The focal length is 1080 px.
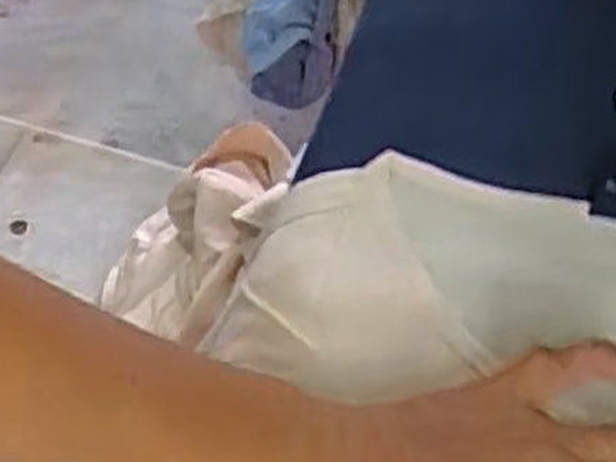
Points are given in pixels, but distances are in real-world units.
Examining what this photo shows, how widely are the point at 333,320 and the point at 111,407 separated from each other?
0.113m

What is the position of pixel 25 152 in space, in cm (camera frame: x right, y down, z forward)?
(-38.3, -10.7, 146.3)

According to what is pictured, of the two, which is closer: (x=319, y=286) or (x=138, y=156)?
(x=319, y=286)

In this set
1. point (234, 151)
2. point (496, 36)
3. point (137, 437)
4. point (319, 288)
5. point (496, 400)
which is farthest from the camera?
point (234, 151)

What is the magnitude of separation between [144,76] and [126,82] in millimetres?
35

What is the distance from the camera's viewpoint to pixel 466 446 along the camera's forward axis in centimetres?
32.4

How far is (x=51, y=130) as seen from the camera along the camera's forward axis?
1473mm

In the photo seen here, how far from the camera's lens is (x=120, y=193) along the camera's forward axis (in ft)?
4.979

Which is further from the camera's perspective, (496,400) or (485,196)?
(485,196)

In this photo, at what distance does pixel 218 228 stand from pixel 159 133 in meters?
0.871

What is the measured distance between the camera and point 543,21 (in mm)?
473

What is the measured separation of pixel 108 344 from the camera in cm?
31.2

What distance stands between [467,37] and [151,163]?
1054 millimetres

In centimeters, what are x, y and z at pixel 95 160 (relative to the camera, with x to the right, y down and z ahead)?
(-29.3, -9.8, 149.5)

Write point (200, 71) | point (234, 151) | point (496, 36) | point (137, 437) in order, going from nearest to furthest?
point (137, 437)
point (496, 36)
point (234, 151)
point (200, 71)

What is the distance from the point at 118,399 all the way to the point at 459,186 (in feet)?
0.592

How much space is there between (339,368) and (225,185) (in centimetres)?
32.1

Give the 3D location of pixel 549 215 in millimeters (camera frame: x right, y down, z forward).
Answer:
(94, -6, 423)

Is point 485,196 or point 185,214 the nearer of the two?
point 485,196

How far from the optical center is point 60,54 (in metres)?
1.688

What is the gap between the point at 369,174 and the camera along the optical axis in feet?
1.412

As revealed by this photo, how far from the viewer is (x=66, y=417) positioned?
30.1 cm

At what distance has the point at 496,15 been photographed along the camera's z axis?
47.9cm
